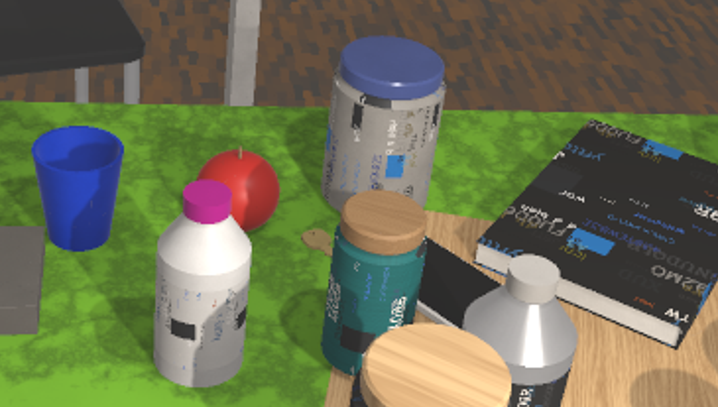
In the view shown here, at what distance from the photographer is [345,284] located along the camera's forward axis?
800 mm

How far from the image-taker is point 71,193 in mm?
884

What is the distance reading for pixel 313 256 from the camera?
0.95m

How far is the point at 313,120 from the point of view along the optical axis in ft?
3.67

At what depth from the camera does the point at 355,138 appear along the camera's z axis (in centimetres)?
95.0

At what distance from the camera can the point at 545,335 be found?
722mm

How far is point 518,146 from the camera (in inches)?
44.14

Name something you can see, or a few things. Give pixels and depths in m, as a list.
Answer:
- jar (382, 118): 0.933 m
- bottle (201, 290): 0.772 m

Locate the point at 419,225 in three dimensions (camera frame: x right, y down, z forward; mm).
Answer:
(39, 14, 788)

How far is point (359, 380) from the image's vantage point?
65.1cm
